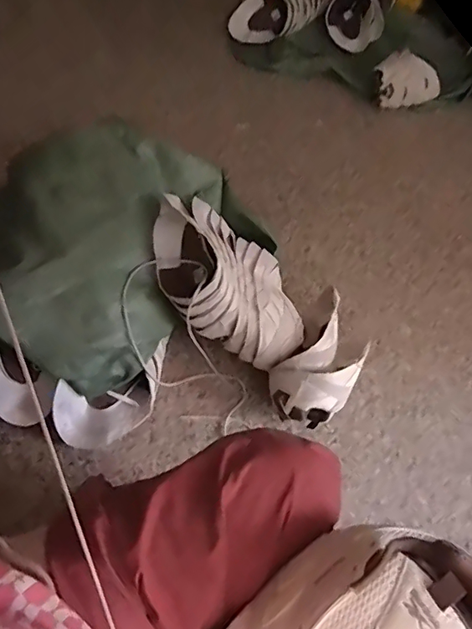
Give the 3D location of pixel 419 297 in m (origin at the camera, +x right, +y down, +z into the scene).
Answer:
(0.409, -0.038, 1.087)

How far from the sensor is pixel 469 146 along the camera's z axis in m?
1.366

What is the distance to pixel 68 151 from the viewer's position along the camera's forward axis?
0.866 m

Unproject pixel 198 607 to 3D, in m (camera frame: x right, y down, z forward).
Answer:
(-0.028, 0.222, 0.371)

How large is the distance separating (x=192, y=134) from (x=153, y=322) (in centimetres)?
63.9

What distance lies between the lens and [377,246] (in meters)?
1.153

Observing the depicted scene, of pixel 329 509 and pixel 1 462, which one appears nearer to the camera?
pixel 329 509

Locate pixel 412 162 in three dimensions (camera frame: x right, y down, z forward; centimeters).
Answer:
(46.6, -40.2, 129.3)

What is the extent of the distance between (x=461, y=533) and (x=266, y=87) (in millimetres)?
1276

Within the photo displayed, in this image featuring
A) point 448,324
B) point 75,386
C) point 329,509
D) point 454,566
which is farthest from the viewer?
point 448,324

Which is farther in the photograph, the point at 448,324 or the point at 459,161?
the point at 459,161

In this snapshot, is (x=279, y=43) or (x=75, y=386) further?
(x=279, y=43)

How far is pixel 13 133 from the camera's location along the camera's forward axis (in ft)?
5.068

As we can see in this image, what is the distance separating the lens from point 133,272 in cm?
84.4

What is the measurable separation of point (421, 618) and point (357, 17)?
1.727 m

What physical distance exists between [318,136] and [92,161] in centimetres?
73.8

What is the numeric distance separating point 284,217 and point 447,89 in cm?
76.8

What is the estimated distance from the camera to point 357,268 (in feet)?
3.656

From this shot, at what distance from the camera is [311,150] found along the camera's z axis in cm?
133.6

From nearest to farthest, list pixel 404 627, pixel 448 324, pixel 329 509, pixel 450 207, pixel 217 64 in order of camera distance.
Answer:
pixel 404 627
pixel 329 509
pixel 448 324
pixel 450 207
pixel 217 64

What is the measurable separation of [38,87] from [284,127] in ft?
2.509

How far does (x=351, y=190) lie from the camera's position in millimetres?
1244

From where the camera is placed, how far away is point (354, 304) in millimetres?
1046
